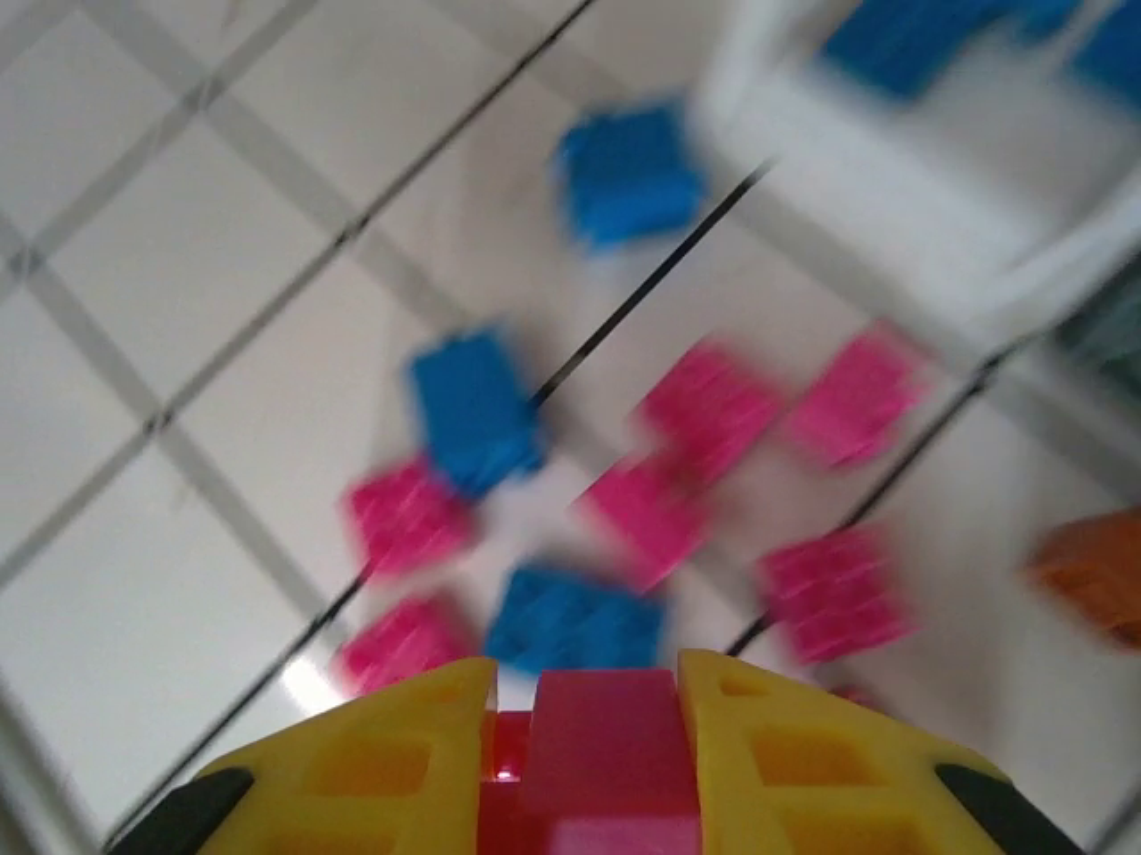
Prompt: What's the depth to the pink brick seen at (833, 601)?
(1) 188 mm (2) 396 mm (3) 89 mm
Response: (1)

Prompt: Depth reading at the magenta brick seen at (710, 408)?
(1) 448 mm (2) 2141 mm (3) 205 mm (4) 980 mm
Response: (3)

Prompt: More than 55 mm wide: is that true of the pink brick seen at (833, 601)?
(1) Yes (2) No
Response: (2)

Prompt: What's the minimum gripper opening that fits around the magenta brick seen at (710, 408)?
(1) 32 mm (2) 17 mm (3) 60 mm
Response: (1)

